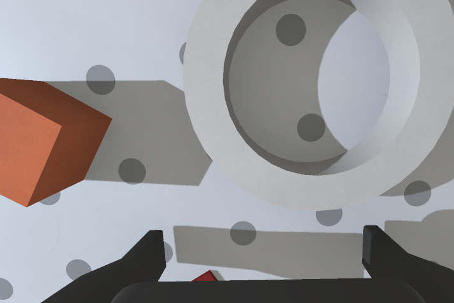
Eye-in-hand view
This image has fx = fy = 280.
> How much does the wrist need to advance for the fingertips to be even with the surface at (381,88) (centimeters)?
About 0.7 centimeters.
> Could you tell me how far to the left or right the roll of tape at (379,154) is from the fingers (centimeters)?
Right 4.7 centimeters.
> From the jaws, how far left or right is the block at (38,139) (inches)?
Left 3.2 inches.
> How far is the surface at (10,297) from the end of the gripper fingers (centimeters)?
About 14.4 centimeters.
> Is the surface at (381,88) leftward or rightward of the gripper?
Right.
